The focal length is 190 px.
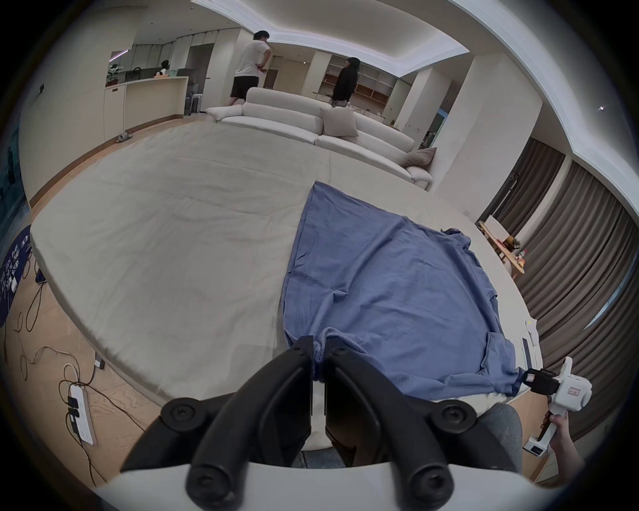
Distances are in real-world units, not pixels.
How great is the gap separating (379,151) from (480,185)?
1.301m

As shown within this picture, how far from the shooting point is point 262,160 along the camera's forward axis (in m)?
0.553

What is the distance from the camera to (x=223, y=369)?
6.64 inches

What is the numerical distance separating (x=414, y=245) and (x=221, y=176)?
52.8cm

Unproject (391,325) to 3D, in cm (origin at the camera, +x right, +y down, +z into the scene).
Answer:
(9.6, 9.3, 23.0)

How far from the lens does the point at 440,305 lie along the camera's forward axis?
0.950ft

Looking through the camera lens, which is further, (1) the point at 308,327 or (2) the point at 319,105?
(2) the point at 319,105

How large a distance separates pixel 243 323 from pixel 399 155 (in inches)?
100.87

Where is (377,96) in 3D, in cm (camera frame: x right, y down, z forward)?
(165.5, -461.5, 399.7)

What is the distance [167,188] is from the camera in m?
0.327

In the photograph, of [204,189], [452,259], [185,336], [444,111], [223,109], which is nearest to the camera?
[185,336]

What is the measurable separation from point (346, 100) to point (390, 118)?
3.024 meters

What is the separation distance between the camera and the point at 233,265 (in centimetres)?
26.1

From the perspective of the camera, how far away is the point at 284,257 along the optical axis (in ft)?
0.995

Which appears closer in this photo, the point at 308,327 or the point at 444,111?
the point at 308,327

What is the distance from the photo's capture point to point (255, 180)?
443 mm

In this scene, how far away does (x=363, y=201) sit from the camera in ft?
1.746

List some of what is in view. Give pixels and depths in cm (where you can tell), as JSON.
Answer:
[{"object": "shirt", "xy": [391, 287], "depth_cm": 29.3}, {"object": "power strip", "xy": [83, 413]}]
